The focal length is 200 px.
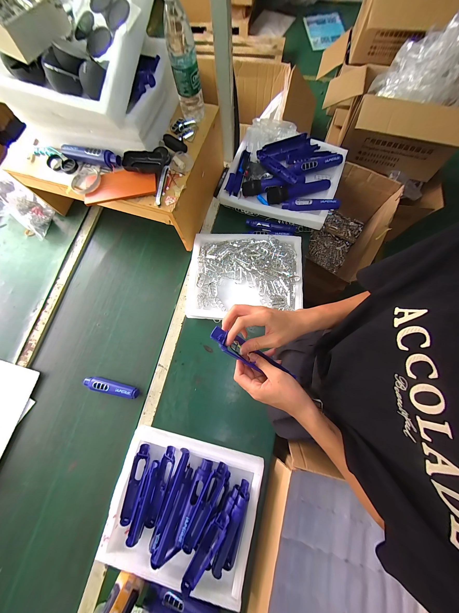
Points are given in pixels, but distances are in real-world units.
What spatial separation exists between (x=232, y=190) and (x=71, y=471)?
951 millimetres

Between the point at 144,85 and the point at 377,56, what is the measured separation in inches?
75.32

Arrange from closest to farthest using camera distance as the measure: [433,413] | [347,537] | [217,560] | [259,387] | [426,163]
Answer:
1. [433,413]
2. [259,387]
3. [217,560]
4. [347,537]
5. [426,163]

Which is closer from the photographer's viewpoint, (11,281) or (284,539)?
(284,539)

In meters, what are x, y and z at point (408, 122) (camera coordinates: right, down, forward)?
(0.791, -0.810, 0.895)

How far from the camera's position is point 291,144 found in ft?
2.19

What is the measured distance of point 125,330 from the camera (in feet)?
2.21

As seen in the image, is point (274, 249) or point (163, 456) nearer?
point (163, 456)

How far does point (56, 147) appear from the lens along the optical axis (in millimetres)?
598

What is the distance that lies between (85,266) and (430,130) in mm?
1546

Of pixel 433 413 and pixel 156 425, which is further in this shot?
pixel 156 425

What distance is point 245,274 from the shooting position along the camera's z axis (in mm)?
647

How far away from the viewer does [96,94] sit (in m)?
0.43

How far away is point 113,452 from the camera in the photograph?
0.58 metres

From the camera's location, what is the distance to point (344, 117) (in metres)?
1.34

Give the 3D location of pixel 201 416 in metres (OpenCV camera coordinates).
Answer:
(-0.082, 0.321, 0.592)

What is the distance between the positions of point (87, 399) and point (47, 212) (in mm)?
738

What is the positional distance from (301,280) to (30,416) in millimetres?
922

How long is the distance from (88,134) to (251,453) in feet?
3.15

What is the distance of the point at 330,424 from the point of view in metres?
0.33

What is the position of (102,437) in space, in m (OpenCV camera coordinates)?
(-0.373, 0.386, 0.597)

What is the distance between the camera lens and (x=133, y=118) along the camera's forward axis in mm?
470

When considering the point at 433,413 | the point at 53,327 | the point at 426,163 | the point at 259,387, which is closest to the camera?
the point at 433,413
